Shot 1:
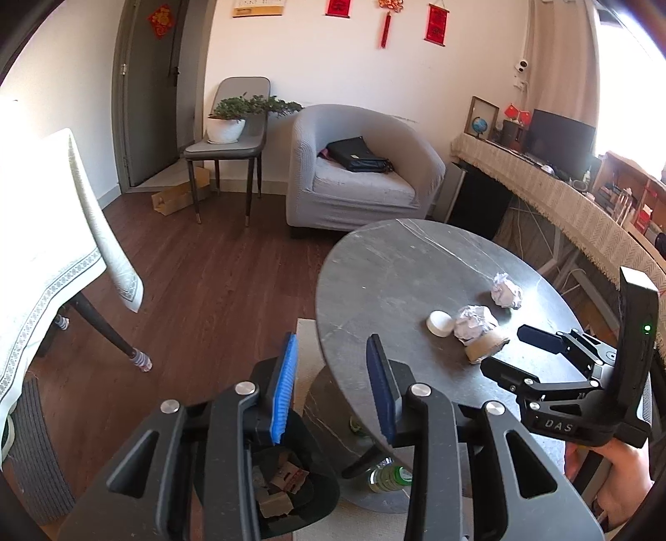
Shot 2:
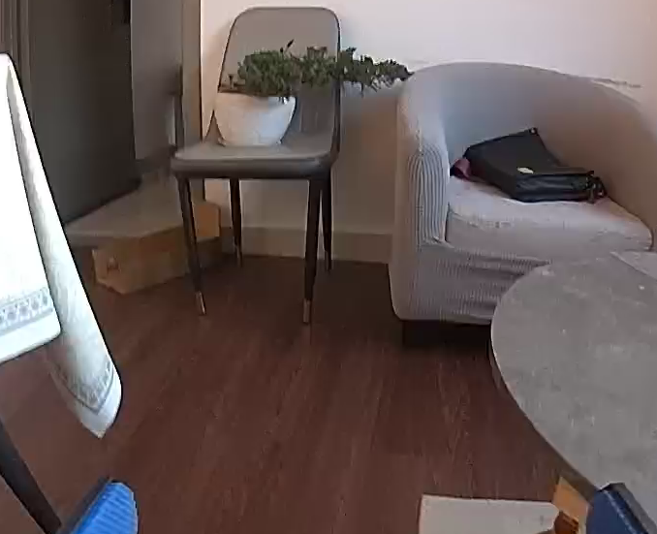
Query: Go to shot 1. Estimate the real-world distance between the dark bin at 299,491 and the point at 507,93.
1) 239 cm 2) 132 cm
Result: 1) 239 cm
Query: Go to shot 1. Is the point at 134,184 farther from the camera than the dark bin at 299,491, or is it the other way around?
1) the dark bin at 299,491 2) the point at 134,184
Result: 2) the point at 134,184
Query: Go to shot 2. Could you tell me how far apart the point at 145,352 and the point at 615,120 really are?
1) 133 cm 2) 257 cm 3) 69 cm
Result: 1) 133 cm
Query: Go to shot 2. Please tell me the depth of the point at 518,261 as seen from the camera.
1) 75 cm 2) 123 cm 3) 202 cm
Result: 2) 123 cm
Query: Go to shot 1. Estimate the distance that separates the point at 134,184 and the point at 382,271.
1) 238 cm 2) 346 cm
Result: 1) 238 cm
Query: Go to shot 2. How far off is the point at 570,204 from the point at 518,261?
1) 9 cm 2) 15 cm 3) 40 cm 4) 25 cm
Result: 4) 25 cm
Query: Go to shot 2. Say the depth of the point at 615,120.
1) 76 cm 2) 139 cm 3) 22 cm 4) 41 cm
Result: 2) 139 cm
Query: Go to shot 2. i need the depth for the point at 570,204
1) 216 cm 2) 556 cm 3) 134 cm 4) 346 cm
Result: 3) 134 cm
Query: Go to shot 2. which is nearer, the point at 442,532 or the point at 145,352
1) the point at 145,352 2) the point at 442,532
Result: 2) the point at 442,532
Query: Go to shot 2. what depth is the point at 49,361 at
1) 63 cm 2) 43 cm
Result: 1) 63 cm
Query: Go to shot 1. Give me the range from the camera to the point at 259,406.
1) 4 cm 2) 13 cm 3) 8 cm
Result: 3) 8 cm
